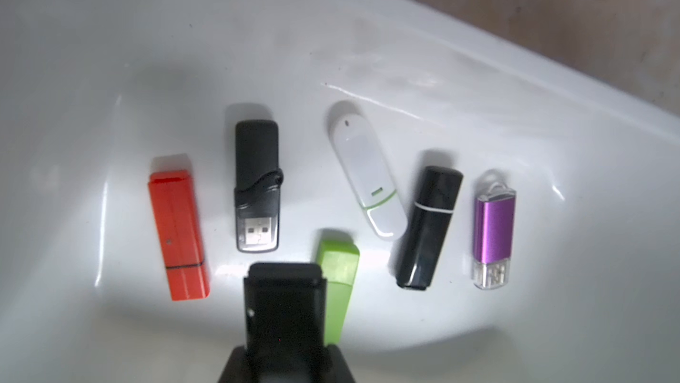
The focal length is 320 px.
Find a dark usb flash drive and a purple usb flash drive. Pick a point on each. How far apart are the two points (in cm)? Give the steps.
Dark usb flash drive: pixel (258, 174), depth ≈ 13.1 cm
Purple usb flash drive: pixel (493, 212), depth ≈ 14.8 cm
Gap across the image ≈ 10.8 cm
Depth gap = 14.8 - 13.1 = 1.7 cm
Distance = sqrt(gap across the image^2 + depth gap^2) = sqrt(10.8^2 + 1.7^2) = 10.9 cm
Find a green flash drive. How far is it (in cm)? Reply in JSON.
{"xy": [338, 255], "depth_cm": 14.5}
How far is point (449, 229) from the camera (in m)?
0.156
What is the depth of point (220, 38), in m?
0.121
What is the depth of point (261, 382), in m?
0.088
